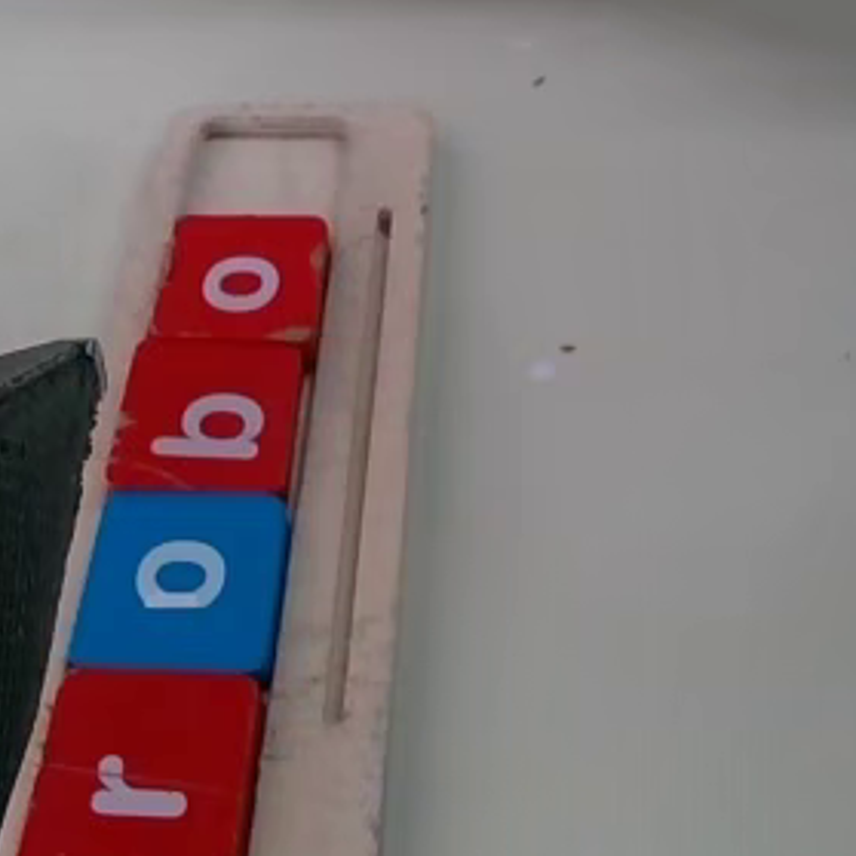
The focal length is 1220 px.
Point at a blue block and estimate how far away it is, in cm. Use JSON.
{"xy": [185, 572], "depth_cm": 19.2}
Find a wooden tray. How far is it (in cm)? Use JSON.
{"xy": [351, 167], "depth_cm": 25.4}
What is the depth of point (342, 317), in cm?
22.9
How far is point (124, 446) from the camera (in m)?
0.206
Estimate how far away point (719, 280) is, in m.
0.235
